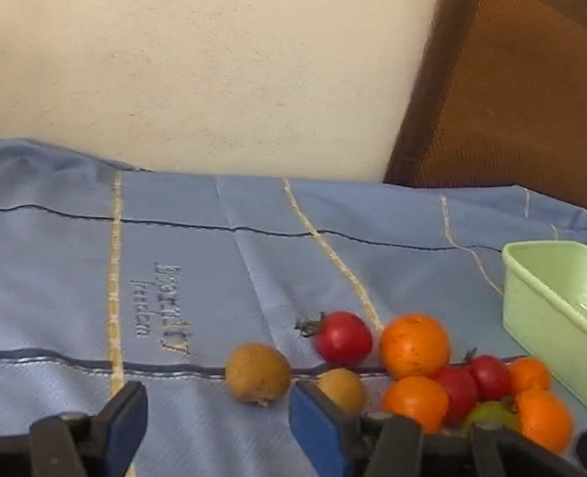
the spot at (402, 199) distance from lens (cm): 48
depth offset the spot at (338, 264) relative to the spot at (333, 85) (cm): -10
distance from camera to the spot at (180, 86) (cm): 42
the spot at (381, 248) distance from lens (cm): 41
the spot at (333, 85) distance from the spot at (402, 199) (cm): 13
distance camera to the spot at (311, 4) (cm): 41
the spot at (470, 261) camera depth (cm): 44
